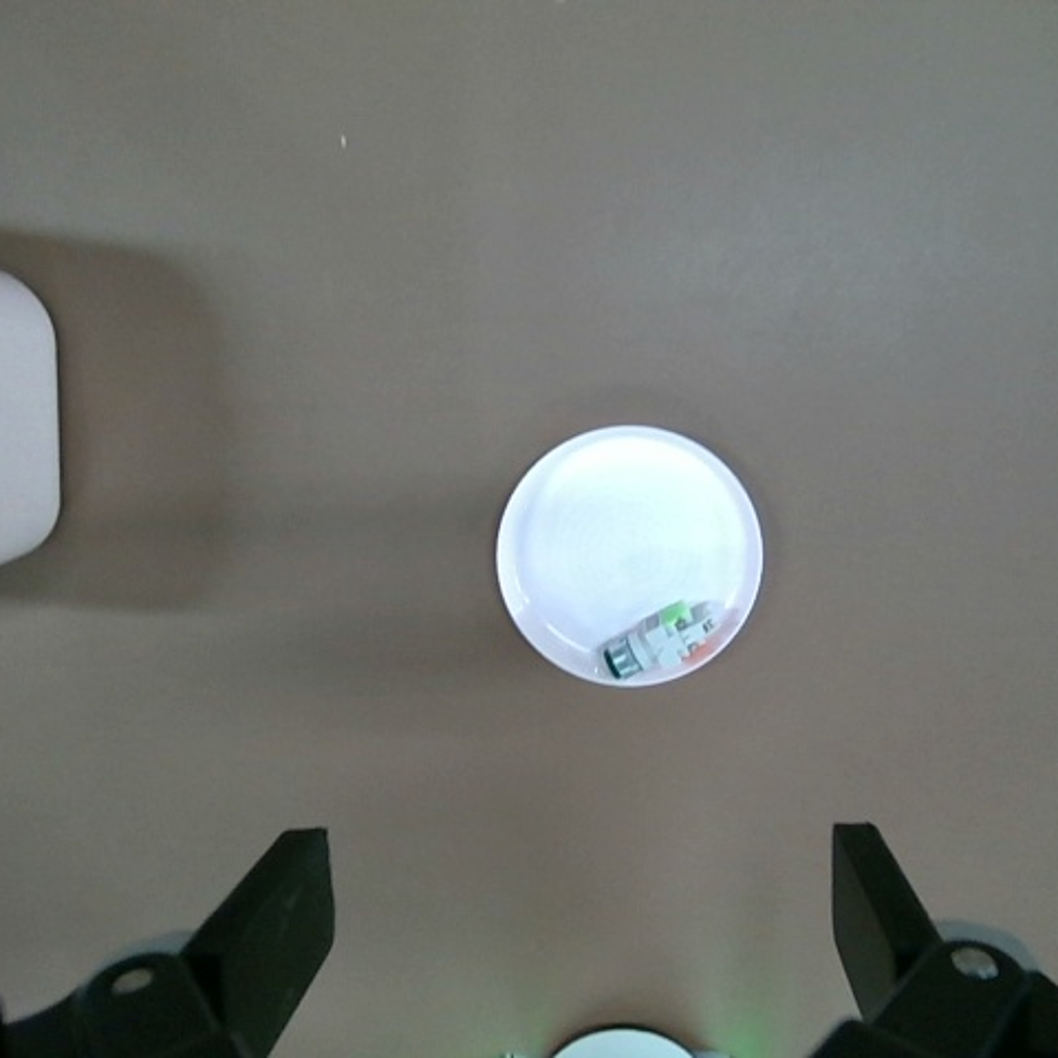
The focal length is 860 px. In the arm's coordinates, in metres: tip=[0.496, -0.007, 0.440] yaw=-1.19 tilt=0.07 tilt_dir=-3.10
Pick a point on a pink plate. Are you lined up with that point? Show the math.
Pink plate: at (611, 519)
Where the gripper would land: (629, 504)
Offset right in the image ≈ -0.013 m
Offset up in the image ≈ -0.010 m
Image right, in the arm's axes = (cos(yaw), sin(yaw)) = (cos(-1.19), sin(-1.19)) = (0.372, -0.928)
Image up, in the arm's axes = (-sin(yaw), cos(yaw)) = (0.928, 0.372)
Move = offset right × image right + offset up × image up = -0.013 × (0.372, -0.928) + (-0.010) × (0.928, 0.372) = (-0.014, 0.008) m
Goal = tip + move = (0.496, -0.007) + (-0.014, 0.008) = (0.482, 0.001) m
Distance to move = √((-0.014)² + 0.008²) = 0.016 m
Lined up (within 0.02 m)? 0.016 < 0.02, so yes
